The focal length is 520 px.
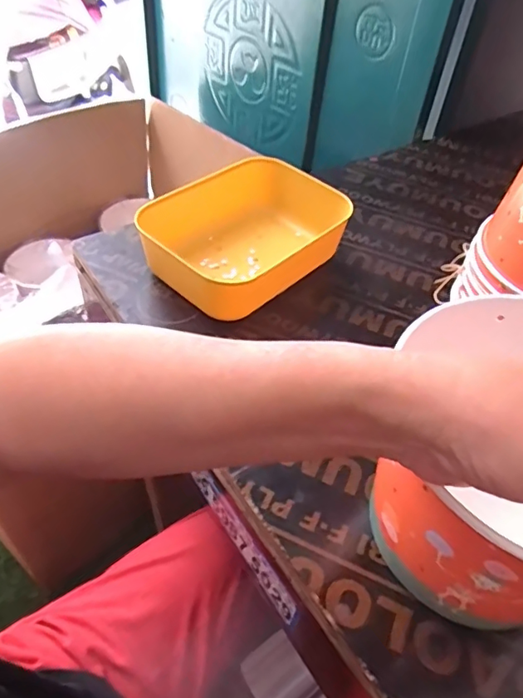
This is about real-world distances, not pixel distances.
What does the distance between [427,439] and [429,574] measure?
0.420 ft

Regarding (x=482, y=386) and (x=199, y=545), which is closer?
(x=482, y=386)

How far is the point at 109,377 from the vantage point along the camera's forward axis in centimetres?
23.5

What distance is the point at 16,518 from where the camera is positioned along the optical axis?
0.848m

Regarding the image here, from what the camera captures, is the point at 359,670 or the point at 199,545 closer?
the point at 359,670

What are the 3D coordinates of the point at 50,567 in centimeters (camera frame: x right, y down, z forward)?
(-36.2, 37.5, 88.8)

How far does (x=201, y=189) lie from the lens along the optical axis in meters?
0.515

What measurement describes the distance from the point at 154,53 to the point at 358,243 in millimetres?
849

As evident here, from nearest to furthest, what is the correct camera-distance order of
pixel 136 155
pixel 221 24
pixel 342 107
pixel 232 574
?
pixel 232 574, pixel 342 107, pixel 221 24, pixel 136 155

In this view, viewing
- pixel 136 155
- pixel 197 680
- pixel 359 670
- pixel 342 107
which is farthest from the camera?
pixel 136 155

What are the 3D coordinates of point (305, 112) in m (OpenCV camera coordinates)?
(0.078, -0.416, 0.911)

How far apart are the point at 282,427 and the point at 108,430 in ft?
0.271

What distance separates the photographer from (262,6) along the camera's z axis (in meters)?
0.859

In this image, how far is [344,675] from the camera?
0.514m

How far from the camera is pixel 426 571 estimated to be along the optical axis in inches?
11.11

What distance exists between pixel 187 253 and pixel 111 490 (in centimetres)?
55.2

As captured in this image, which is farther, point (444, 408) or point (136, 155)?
point (136, 155)

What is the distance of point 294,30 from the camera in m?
0.843

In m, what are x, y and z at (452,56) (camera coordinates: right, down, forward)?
(0.257, -0.393, 0.695)

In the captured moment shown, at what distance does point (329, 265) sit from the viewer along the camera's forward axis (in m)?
0.534

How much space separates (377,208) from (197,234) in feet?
0.743

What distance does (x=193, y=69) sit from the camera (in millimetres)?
1206

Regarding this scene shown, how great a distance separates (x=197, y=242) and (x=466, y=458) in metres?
0.401
